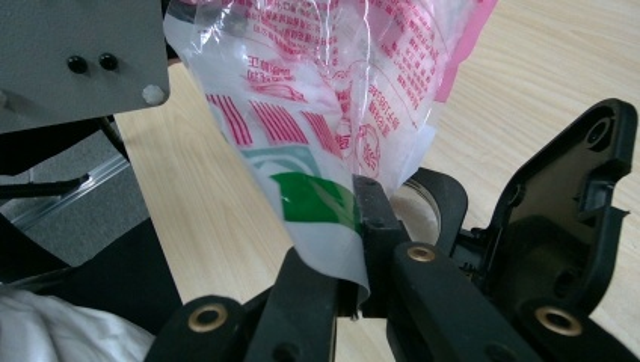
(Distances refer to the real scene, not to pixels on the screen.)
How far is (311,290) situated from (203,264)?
0.243m

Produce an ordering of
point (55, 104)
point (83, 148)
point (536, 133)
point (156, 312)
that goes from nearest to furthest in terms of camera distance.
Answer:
point (55, 104) → point (536, 133) → point (156, 312) → point (83, 148)

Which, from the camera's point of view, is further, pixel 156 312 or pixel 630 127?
pixel 156 312

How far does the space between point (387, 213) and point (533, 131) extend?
9.55 inches

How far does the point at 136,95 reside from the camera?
0.308ft

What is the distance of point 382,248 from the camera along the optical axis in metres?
0.079

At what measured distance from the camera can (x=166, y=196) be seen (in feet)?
1.080

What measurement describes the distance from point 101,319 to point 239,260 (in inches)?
6.77

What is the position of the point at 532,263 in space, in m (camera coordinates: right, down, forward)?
(0.056, 0.022, 0.086)

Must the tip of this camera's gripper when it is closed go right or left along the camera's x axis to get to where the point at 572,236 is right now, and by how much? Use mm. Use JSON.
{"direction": "right", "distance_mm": 47}

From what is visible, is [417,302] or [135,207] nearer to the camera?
[417,302]

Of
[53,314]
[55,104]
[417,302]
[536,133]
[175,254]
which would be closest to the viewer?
[417,302]

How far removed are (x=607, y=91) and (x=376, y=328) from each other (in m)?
0.268

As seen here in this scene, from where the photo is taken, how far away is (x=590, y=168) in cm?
9.1

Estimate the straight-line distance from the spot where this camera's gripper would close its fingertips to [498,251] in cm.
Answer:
7.0

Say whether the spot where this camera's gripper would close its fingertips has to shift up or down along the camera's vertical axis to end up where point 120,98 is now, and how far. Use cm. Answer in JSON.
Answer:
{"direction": "up", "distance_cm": 3.0}

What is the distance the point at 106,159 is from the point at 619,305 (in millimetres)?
1504

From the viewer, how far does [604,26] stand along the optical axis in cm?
30.2

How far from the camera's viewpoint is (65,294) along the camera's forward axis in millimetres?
387

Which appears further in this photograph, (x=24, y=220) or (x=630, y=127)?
(x=24, y=220)

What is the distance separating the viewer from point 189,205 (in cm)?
31.6

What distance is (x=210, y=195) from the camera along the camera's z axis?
12.47 inches

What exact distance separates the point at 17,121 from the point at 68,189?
1455mm

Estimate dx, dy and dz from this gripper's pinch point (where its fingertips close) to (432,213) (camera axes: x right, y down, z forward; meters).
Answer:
(0.051, 0.011, 0.062)

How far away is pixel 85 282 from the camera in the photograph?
401 millimetres

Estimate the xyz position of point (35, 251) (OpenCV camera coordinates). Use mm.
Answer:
(-409, 102, 469)

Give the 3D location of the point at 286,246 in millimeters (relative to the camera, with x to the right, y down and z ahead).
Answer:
(-27, 54, 270)
